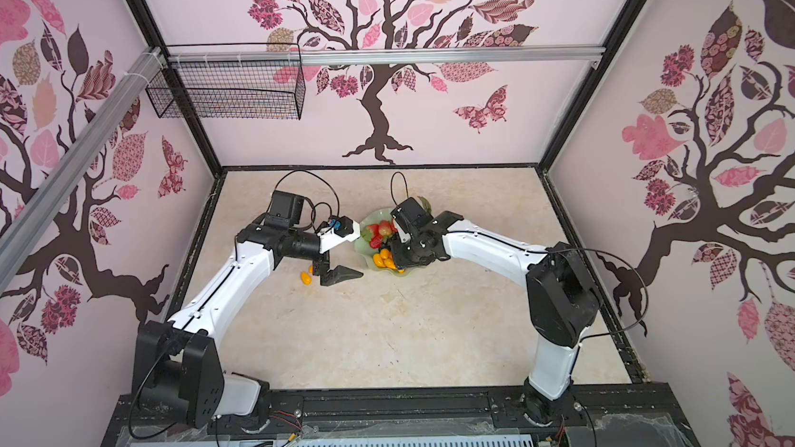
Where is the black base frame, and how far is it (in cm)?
(621, 425), 74.3 cm
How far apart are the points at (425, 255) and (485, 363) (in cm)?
31.8
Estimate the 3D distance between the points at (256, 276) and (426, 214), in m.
0.369
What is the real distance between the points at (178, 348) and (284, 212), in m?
0.281
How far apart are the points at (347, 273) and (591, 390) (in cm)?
63.3
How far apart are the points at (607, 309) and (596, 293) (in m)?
0.578
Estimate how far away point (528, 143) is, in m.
1.237
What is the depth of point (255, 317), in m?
0.901
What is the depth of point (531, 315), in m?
0.529
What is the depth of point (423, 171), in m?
1.238
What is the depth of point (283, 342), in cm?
86.0
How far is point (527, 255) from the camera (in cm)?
53.0
